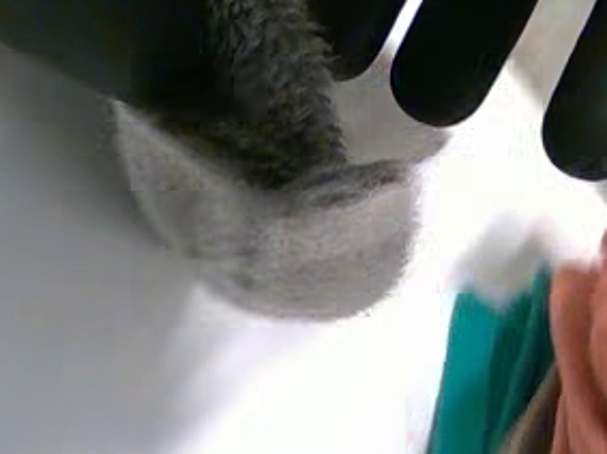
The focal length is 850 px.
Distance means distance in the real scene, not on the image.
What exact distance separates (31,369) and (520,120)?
0.43 metres

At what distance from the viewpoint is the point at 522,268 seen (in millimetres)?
429

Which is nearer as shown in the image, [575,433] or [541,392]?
[575,433]

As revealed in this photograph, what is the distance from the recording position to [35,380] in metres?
0.20

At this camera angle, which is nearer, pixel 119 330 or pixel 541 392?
pixel 119 330

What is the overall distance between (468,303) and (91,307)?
0.602ft

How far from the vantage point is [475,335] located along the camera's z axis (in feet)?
1.13

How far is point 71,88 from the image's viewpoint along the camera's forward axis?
0.25 meters

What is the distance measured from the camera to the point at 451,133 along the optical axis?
45.2cm

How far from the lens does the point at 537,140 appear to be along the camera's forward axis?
1.870ft

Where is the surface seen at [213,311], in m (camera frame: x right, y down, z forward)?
(-0.026, 0.025, 0.254)

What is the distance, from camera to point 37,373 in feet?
0.67

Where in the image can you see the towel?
[271,200]

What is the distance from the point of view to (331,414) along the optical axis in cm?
27.1

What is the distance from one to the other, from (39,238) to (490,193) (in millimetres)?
285

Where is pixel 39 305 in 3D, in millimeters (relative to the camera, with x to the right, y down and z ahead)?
(-65, 19, 213)
